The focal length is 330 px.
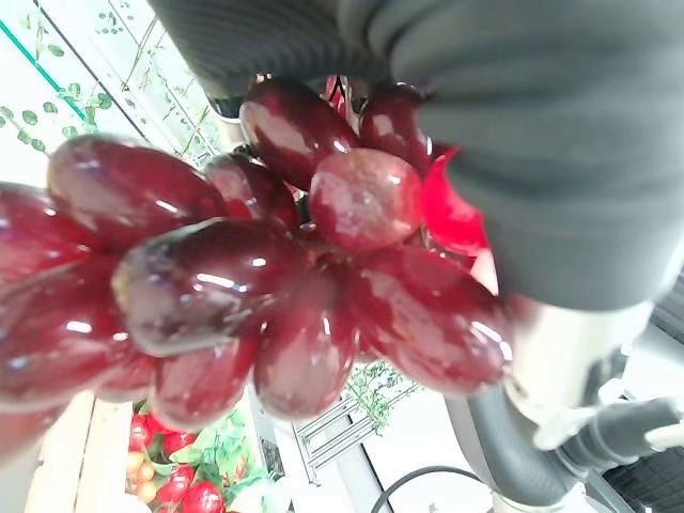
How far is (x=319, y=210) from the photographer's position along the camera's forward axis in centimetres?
7.7

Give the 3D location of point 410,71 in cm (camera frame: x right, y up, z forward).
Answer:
(1.0, 3.3, 5.4)

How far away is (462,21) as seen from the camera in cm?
4.2

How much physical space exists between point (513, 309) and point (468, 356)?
1.3 centimetres

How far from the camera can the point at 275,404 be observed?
0.072 meters

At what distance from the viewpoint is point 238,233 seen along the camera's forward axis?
0.064 metres

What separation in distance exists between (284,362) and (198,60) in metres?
0.068

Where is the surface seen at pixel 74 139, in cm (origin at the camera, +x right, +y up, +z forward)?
(-5.6, 2.8, 6.8)

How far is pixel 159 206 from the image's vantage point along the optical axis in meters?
0.065

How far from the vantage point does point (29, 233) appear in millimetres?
67

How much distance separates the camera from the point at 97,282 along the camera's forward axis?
0.062 m

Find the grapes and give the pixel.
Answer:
(246, 290)

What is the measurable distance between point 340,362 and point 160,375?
0.039m

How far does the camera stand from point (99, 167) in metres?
0.063

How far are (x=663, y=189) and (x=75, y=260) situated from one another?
0.103m
